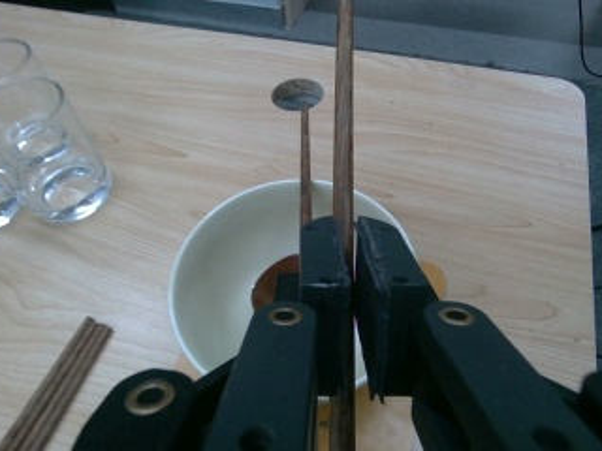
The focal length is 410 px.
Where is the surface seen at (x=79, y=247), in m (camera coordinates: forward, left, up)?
(0.304, 0.163, -0.016)

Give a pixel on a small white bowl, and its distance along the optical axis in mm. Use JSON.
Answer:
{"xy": [211, 273], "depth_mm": 227}

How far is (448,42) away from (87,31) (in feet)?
4.15

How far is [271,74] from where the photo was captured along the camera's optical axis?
410 millimetres

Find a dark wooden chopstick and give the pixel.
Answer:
(345, 113)

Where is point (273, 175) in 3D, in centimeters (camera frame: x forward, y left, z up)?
(32.9, 2.2, 4.0)

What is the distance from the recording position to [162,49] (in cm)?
45.3

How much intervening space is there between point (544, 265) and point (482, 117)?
147 millimetres

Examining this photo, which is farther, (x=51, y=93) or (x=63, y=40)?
(x=63, y=40)

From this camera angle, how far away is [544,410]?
0.164 ft

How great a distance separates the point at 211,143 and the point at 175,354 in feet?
0.61

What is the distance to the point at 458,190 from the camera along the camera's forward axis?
305 mm

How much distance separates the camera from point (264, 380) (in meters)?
0.06

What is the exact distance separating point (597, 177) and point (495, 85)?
0.91 m

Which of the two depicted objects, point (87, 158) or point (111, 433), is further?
point (87, 158)

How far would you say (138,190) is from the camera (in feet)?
1.09

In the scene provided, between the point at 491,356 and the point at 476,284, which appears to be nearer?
the point at 491,356

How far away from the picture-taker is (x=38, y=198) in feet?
0.96

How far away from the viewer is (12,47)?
32.3cm
